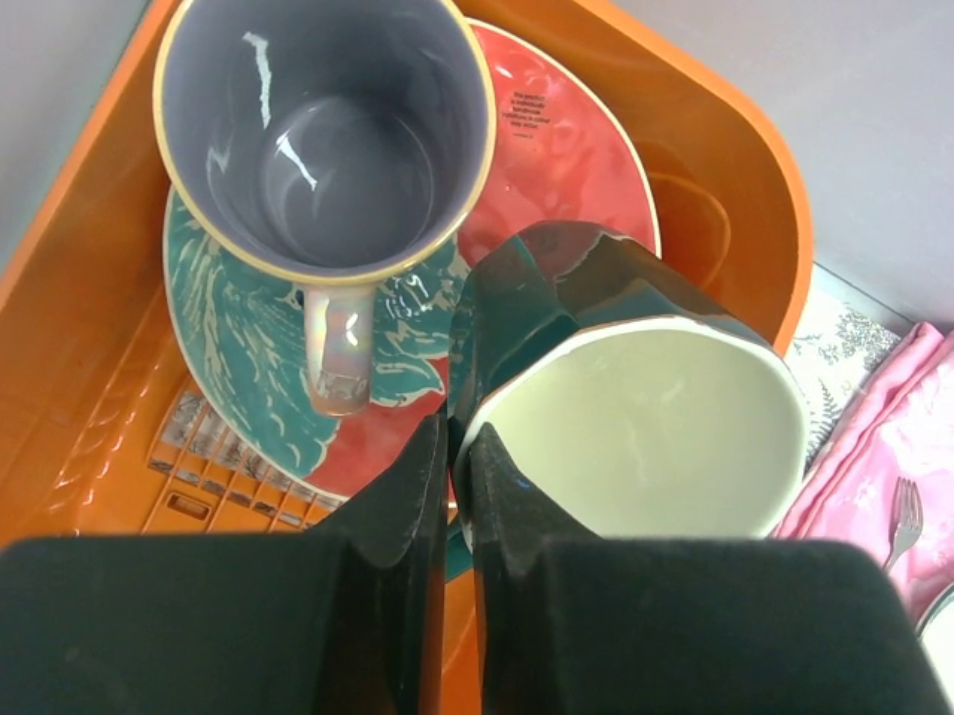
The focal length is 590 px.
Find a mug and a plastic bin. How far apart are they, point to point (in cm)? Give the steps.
Mug: pixel (325, 127), depth ≈ 24.8 cm
Plastic bin: pixel (94, 379), depth ≈ 27.3 cm
Offset across the image ≈ 15.8 cm
Depth offset = 27.3 - 24.8 = 2.5 cm
Total distance = sqrt(offset across the image^2 + depth offset^2) = sqrt(15.8^2 + 2.5^2) = 16.0 cm
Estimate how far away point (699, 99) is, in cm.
24.5
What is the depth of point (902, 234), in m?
0.39
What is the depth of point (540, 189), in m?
0.27
